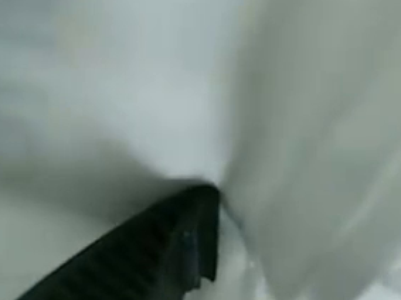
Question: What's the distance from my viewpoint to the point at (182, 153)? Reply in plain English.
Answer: I'd say 121 mm.

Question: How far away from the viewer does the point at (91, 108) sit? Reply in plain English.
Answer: The camera is 115 mm from the point at (91, 108).

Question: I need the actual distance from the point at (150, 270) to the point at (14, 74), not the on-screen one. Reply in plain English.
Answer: It's about 41 mm.

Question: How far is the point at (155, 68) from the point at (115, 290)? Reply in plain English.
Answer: ~37 mm

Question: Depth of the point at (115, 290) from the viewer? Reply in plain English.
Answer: The depth is 101 mm.

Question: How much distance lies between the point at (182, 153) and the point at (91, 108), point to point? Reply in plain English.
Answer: Looks like 19 mm.

